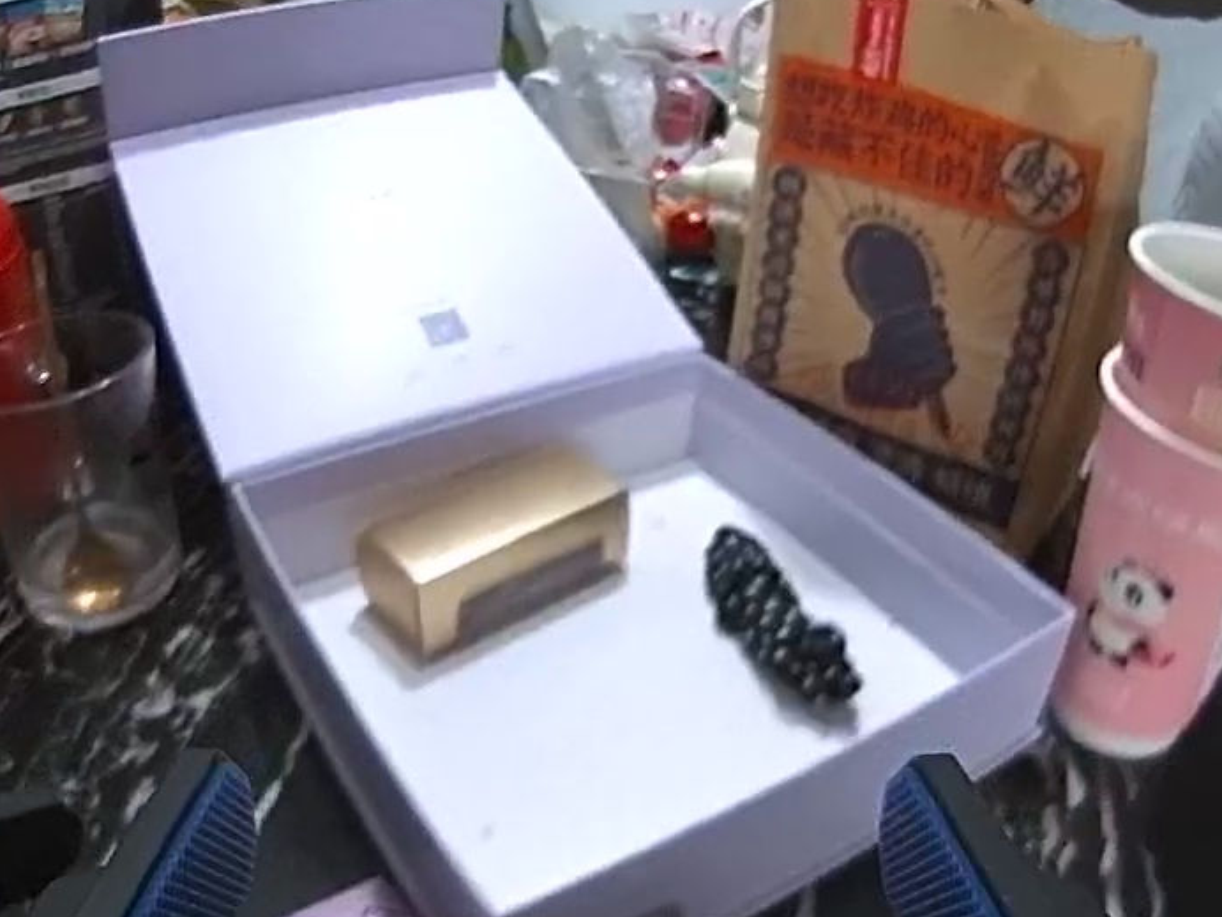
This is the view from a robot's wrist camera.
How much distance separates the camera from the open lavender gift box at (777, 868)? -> About 30.0 cm
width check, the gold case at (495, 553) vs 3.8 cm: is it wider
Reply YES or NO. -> YES
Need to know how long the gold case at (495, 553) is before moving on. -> About 11.0 cm
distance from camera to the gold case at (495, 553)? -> About 40.1 cm
